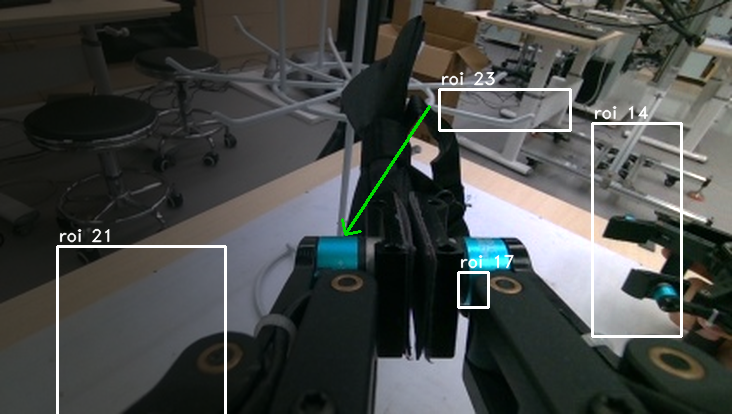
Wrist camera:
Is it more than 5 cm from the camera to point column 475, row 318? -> yes
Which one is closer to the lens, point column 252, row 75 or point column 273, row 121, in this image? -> point column 273, row 121
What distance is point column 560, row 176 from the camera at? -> ~206.9 cm
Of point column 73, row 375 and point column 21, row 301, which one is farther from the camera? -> point column 21, row 301
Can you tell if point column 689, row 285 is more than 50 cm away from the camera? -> no
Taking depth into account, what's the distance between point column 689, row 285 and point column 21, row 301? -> ~56.4 cm
